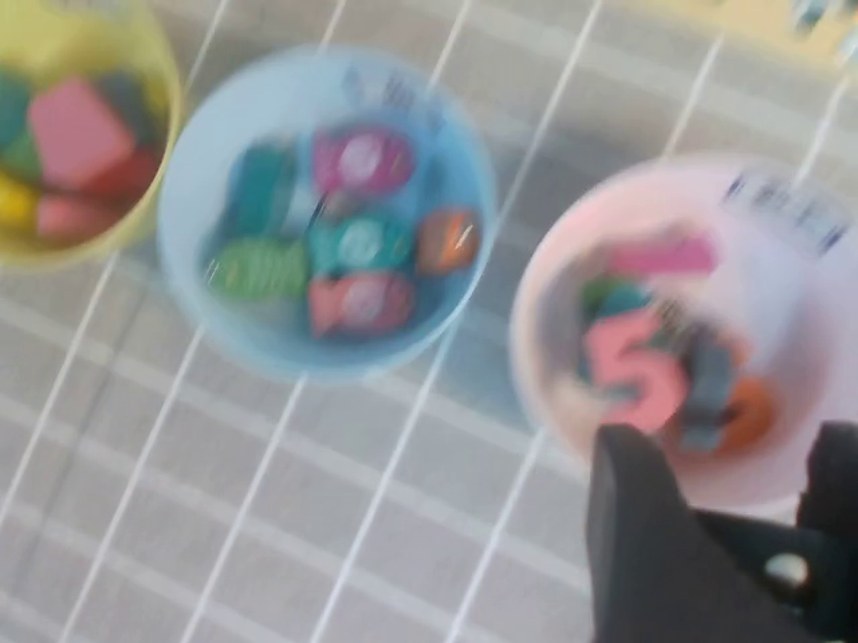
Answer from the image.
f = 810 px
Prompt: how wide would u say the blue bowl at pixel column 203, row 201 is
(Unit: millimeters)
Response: 120 millimeters

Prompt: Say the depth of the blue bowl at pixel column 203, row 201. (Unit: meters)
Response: 0.308 meters

